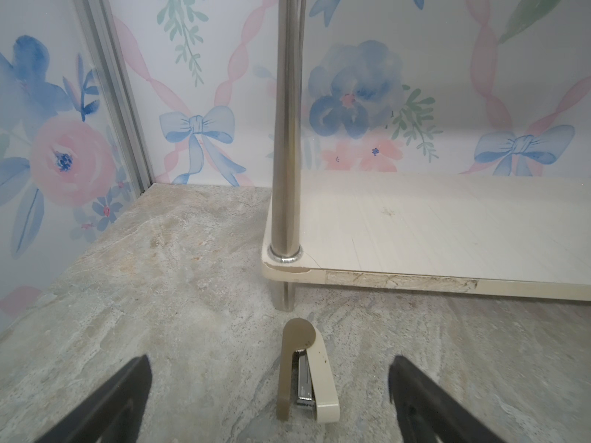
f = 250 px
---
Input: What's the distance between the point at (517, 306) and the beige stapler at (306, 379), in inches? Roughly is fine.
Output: approximately 9 in
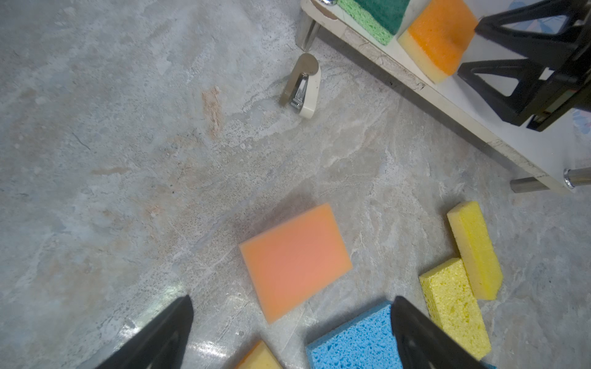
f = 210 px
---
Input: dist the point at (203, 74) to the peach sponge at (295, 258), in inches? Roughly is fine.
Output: approximately 8 in
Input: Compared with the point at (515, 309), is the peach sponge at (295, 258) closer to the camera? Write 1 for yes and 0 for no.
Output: 1
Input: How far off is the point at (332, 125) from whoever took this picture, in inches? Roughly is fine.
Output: approximately 11 in
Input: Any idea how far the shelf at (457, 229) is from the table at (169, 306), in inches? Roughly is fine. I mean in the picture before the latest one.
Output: approximately 12 in
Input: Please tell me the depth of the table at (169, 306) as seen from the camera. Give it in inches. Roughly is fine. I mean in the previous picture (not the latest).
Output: approximately 9 in
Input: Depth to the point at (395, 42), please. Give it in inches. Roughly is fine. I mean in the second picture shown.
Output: approximately 9 in
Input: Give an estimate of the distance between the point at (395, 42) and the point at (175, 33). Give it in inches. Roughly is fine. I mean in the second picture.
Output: approximately 10 in
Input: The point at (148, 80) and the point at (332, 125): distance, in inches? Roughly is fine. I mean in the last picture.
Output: approximately 8 in
